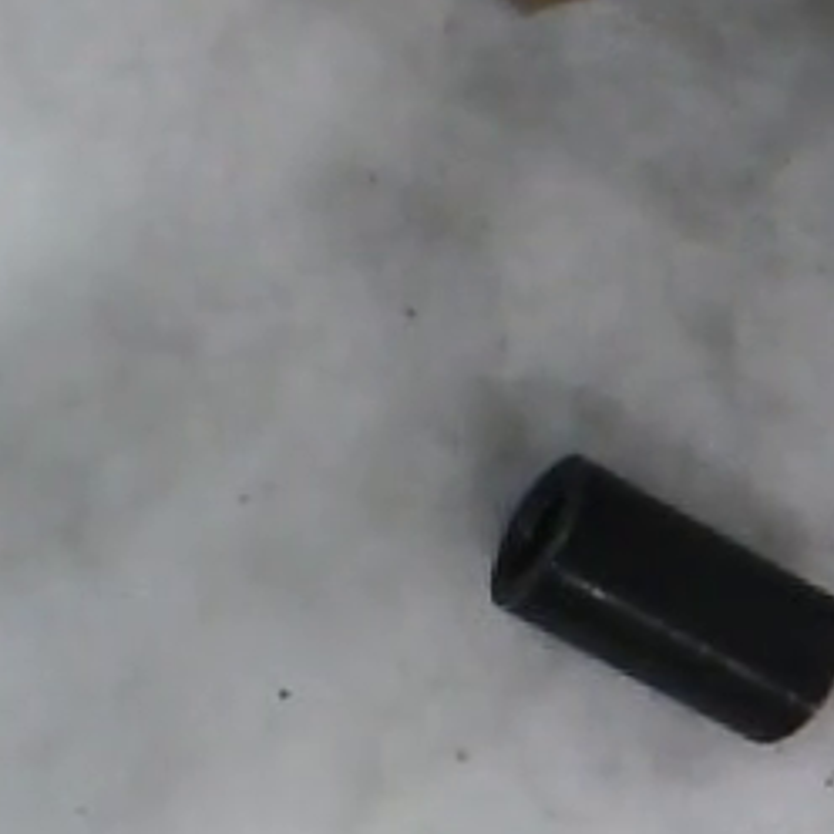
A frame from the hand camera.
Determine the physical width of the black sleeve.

0.017 meters.

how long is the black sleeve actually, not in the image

0.036 meters.

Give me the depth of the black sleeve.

0.160 meters.

